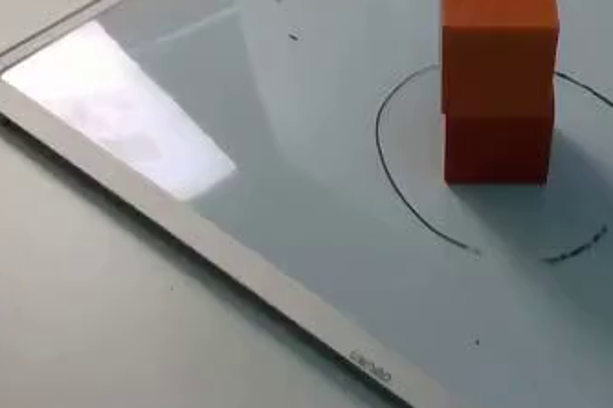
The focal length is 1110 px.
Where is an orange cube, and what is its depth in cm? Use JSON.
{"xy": [498, 28], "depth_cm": 46.5}
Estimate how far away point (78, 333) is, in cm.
49.5
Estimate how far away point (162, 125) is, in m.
0.577
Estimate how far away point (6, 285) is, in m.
0.513
